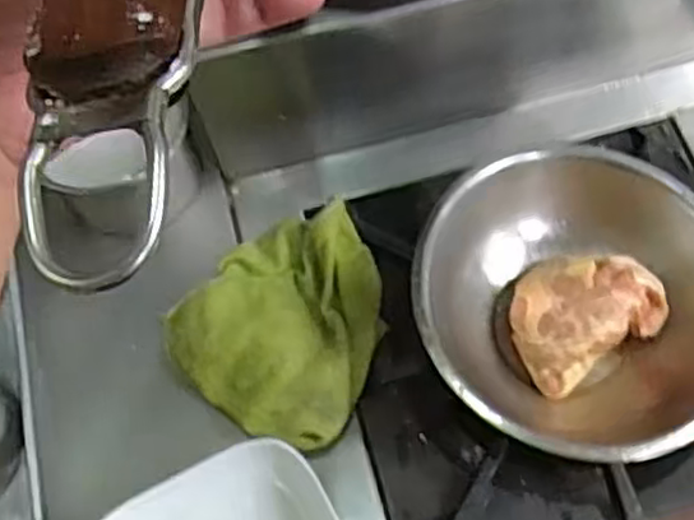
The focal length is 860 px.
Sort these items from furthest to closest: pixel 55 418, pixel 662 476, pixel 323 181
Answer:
pixel 323 181, pixel 55 418, pixel 662 476

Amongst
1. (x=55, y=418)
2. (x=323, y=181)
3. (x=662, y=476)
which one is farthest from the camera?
(x=323, y=181)

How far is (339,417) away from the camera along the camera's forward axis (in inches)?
22.25

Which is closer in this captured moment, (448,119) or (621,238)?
(621,238)

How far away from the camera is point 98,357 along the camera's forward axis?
63.4 cm

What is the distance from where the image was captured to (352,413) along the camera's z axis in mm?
581

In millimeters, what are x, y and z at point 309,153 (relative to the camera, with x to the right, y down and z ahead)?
(-29, -83, 676)

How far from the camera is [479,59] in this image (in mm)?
632

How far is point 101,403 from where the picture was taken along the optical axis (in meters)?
0.630

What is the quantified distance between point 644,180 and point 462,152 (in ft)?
0.519

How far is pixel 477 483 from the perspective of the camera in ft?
1.809

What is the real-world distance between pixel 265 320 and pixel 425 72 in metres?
0.220

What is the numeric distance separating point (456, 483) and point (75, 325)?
0.957ft

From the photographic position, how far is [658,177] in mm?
576

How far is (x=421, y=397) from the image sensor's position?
0.605m

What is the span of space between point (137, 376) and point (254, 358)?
11.8 centimetres

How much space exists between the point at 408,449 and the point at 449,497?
0.136 ft

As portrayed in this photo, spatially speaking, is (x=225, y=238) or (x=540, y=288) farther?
(x=225, y=238)

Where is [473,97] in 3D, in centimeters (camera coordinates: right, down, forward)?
(9.7, -12.4, 65.6)

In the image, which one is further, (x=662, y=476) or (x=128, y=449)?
(x=128, y=449)

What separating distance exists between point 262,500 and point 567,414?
213 millimetres

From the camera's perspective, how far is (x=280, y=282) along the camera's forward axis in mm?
622

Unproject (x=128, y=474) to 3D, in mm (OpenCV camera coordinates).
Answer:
(-157, 154, 627)
